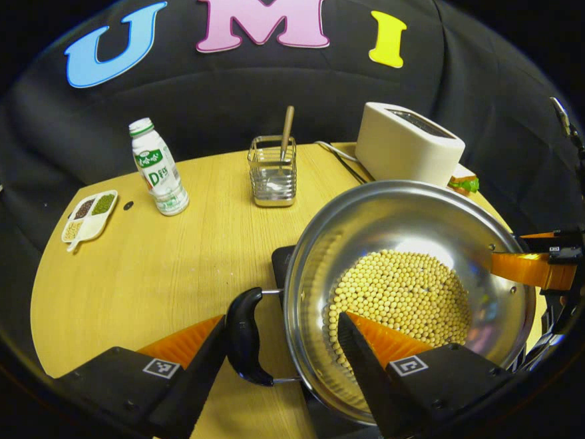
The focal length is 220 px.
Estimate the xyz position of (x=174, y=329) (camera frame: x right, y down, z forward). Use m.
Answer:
(-0.152, 0.163, 0.211)

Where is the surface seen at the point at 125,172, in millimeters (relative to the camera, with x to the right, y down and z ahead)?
(-527, -172, 509)

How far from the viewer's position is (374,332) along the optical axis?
0.346 ft

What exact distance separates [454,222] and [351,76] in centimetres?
55.9

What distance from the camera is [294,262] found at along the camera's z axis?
0.475 ft

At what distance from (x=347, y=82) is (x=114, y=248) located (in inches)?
29.69

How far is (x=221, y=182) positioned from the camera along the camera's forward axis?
1.421ft

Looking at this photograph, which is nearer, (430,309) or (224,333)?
(224,333)

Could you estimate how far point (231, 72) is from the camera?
422 millimetres

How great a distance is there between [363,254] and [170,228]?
322mm

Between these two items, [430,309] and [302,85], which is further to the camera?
[302,85]

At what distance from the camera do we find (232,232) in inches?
13.08

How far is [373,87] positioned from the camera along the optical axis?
0.526m

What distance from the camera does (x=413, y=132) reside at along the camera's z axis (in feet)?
0.885

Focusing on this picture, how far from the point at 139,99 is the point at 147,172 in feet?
1.134

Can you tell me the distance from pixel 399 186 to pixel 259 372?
228mm

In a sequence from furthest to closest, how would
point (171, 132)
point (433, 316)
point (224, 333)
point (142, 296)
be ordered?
point (171, 132), point (142, 296), point (433, 316), point (224, 333)

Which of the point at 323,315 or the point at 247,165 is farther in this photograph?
the point at 247,165

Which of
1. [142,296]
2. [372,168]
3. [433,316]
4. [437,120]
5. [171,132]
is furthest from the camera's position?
[437,120]

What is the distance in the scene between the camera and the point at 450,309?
0.555 ft

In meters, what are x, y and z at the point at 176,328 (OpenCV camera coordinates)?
(-0.149, 0.162, 0.213)

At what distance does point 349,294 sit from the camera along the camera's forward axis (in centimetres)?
19.3

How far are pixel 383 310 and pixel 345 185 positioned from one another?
297 mm
